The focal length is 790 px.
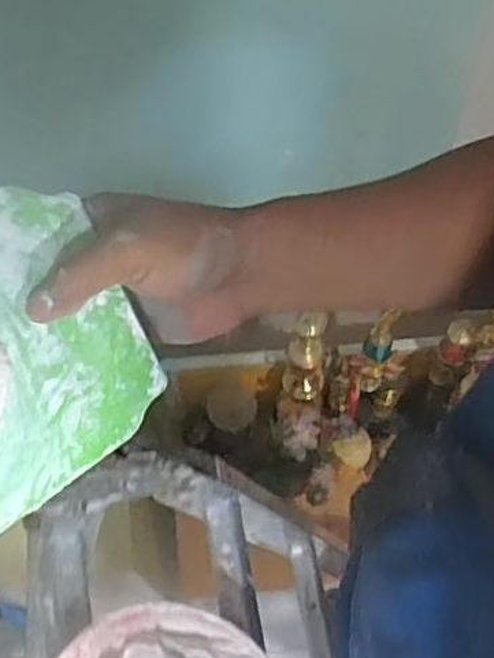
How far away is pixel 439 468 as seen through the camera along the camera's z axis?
1.236 ft

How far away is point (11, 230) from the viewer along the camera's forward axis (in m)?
0.413

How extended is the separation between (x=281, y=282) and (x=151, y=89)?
1.026 metres

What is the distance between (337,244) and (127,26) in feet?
3.077

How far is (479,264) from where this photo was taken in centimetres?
45.1

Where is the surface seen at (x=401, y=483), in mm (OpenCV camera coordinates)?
(83, 84, 412)

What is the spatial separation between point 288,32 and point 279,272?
0.935 meters

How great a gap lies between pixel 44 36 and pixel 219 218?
99.0cm

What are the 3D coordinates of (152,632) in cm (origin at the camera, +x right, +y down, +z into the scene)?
(-7.7, 25.0, 62.1)

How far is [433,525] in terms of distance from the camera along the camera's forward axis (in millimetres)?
379

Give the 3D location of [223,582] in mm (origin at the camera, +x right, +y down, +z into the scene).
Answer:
(-19, 218, 650)

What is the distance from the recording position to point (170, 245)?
39.1 centimetres

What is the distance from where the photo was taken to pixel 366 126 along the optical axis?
4.891 ft

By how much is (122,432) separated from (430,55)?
1147 millimetres

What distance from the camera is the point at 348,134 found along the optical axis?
1500mm

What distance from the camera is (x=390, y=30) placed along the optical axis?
1.294 meters

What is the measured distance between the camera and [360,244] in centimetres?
43.3
